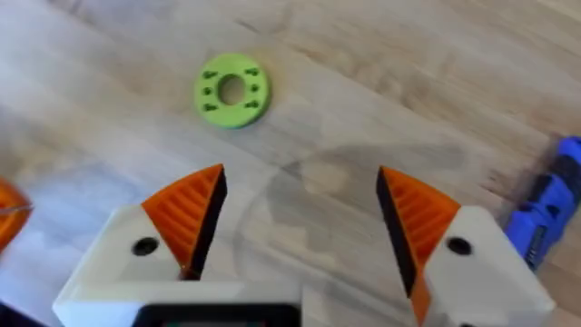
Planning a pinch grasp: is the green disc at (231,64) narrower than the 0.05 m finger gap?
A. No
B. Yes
A
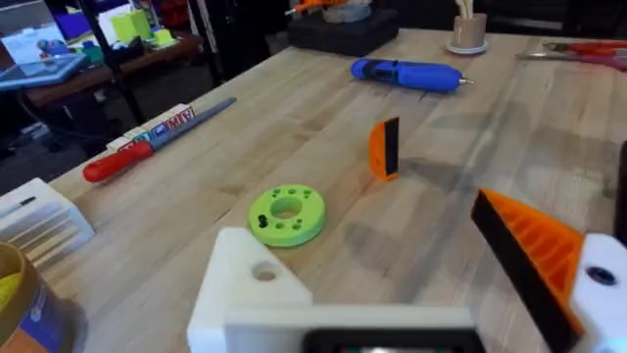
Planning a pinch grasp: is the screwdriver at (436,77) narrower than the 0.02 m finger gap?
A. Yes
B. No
B
